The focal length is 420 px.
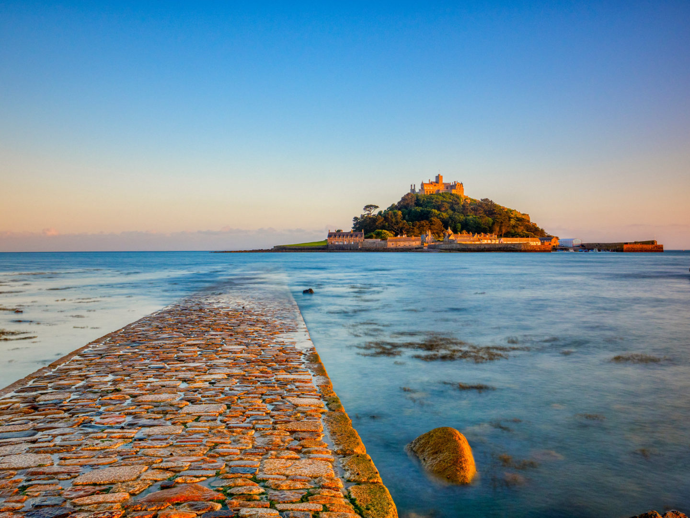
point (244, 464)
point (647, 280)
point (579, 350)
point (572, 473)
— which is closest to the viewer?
point (244, 464)

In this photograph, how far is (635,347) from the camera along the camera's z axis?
11664 millimetres

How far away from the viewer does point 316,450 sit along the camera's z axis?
4.27 meters

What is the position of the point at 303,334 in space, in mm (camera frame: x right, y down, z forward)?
(-1061, 1920, 10836)

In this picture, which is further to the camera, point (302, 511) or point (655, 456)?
point (655, 456)

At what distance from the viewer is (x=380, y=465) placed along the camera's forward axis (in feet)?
16.4

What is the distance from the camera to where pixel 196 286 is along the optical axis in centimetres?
2884

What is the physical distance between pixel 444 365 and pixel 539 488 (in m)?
4.72

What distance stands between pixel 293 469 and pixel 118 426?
2.20 meters

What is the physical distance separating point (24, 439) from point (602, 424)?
7.46 m

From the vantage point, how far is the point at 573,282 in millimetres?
34969

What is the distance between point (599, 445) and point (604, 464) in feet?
1.67

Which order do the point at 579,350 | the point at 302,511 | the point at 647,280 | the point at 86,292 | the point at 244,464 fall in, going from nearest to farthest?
the point at 302,511, the point at 244,464, the point at 579,350, the point at 86,292, the point at 647,280

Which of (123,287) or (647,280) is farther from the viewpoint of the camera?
(647,280)

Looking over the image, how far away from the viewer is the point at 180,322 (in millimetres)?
12078

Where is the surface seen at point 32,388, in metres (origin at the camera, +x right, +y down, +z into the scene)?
(-4.47, 1.85, 6.05)

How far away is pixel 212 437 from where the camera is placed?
4395 millimetres

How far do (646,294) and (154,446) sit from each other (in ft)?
97.2

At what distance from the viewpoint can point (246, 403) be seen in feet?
17.9

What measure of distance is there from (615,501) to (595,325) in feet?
40.0

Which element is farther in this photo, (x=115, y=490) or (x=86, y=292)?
(x=86, y=292)

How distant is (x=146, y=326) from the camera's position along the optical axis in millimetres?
11422

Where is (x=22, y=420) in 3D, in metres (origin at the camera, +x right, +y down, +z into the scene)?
(-3.67, 1.84, 4.82)
